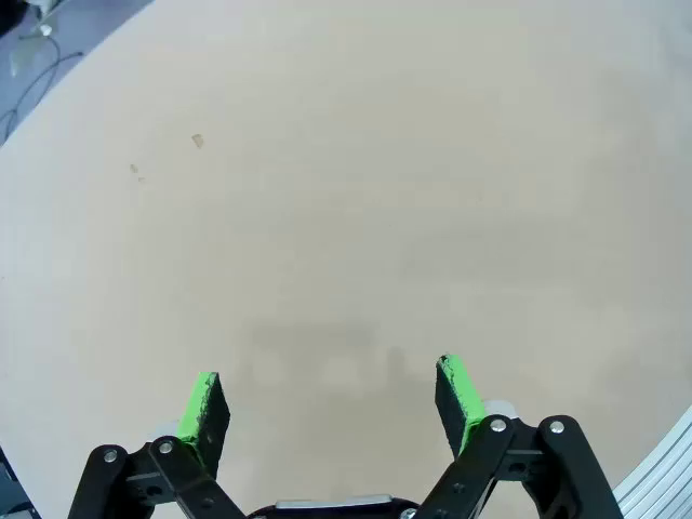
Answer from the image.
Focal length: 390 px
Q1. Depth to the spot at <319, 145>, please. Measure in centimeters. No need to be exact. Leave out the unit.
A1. 26

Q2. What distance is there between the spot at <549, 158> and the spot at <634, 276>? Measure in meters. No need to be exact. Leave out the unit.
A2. 0.10

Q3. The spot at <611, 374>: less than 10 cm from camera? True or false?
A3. false

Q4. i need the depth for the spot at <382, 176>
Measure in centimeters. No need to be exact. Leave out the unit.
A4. 25

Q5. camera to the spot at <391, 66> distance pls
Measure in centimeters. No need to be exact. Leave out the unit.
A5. 26

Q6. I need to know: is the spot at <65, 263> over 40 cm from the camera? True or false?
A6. false

